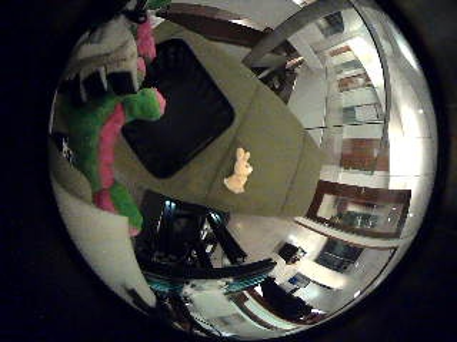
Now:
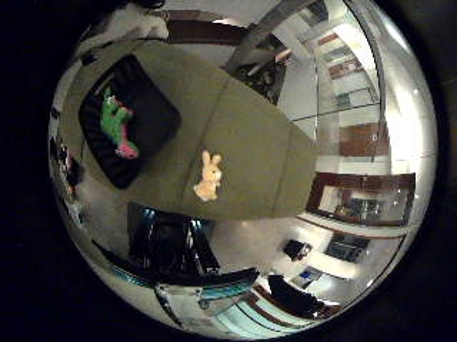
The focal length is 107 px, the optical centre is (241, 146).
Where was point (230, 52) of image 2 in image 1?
[244, 53]
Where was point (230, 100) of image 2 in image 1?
[260, 104]
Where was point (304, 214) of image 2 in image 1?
[303, 219]
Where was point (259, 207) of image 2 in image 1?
[272, 204]
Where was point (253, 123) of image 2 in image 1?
[277, 127]
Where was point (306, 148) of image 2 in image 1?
[314, 155]
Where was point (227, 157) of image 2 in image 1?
[253, 155]
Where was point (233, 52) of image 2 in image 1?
[247, 53]
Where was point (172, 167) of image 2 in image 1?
[205, 159]
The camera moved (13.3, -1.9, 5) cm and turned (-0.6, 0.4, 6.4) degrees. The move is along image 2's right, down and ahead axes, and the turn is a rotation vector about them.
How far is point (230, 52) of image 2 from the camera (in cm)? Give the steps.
In image 1: (244, 53)
Lens distortion: too large to triangulate
Depth by eye ≈ 372.9 cm
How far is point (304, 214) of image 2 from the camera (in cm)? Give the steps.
In image 1: (303, 219)
Lens distortion: too large to triangulate
Depth by eye ≈ 156.4 cm
